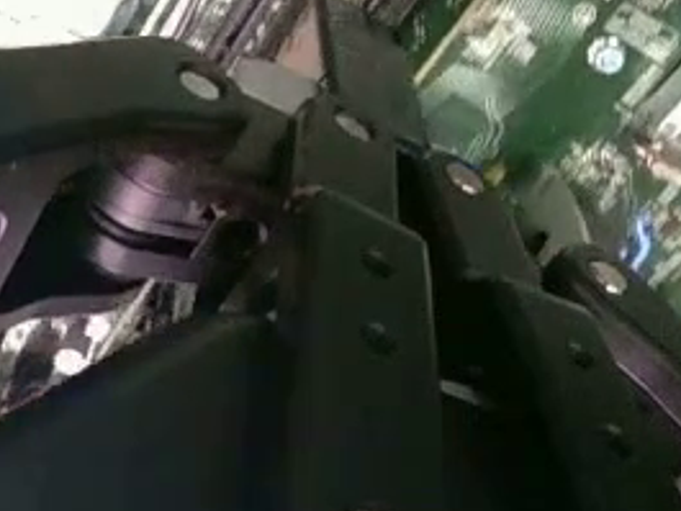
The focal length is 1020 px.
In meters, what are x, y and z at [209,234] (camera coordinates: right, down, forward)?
(-0.015, -0.003, 0.115)

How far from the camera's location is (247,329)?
3.47 inches

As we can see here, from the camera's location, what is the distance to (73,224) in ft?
0.353

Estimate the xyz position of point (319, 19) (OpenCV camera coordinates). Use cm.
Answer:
(-0.3, -3.6, 15.3)

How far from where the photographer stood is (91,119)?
9.7cm

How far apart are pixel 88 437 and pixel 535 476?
0.037 metres

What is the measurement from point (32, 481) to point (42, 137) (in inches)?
1.44

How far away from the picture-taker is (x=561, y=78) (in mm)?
232

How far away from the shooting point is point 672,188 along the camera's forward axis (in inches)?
9.84

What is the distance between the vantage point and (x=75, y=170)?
3.93 inches

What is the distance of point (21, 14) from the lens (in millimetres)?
217

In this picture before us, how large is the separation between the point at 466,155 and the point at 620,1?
0.051 meters

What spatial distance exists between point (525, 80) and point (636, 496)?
16.2 centimetres

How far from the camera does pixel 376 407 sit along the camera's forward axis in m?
0.078

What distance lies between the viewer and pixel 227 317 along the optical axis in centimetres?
8.9

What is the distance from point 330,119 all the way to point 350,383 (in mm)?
49

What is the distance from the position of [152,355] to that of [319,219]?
0.023 metres

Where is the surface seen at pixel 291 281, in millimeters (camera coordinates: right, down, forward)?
(-4, 2, 89)
